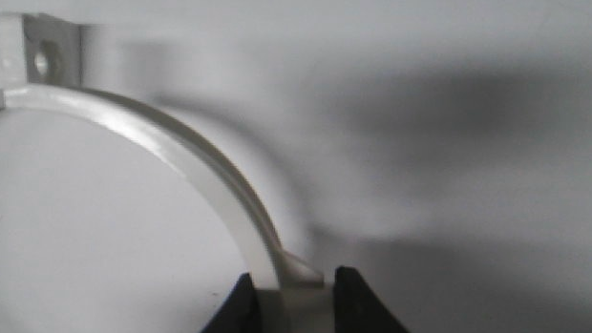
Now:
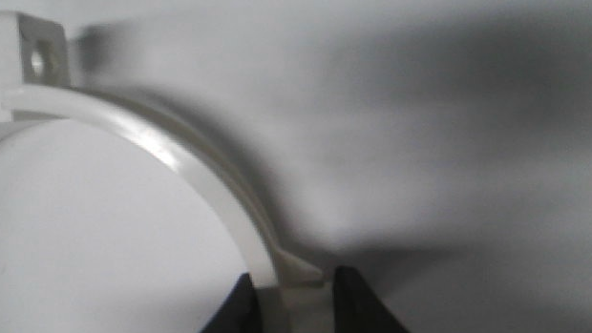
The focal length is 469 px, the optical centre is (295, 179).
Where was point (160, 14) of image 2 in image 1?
[164, 22]
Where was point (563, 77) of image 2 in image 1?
[476, 108]
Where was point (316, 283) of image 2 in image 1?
on the gripper
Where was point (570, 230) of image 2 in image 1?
[472, 228]
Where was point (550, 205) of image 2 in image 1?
[458, 207]
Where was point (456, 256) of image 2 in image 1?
[384, 241]
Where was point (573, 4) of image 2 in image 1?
[487, 53]
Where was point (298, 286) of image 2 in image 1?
moved
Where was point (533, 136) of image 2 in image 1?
[449, 152]
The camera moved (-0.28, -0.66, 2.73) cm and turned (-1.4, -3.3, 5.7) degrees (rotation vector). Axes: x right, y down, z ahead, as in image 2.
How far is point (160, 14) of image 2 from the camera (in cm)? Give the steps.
Same point in image 1: (164, 22)
Lens distortion: small
Corrected for the turn = (164, 22) rotated by (1.4, 3.3, -5.7) degrees = (176, 24)
Shift in x = 176 - 160 = 16 px
Pixels from centre = 176 - 295 = -119 px
Depth = (focal length * move right - pixels from centre * move ahead) / shift = (469 * (-0.28) - (-119) * 2.73) / 16 = (-131.32 - (-324.87)) / 16 = 193.55 / 16 = 12.1 cm
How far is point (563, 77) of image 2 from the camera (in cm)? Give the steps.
Same point in image 1: (476, 108)
Lens distortion: small
Corrected for the turn = (476, 108) rotated by (1.4, 3.3, -5.7) degrees = (500, 75)
Shift in x = 500 - 563 = -63 px
Pixels from centre = 500 - 295 = 205 px
Depth = (focal length * move right - pixels from centre * move ahead) / shift = (469 * (-0.28) - 205 * 2.73) / (-63) = (-131.32 - 559.65) / (-63) = -690.97 / (-63) = 11.0 cm
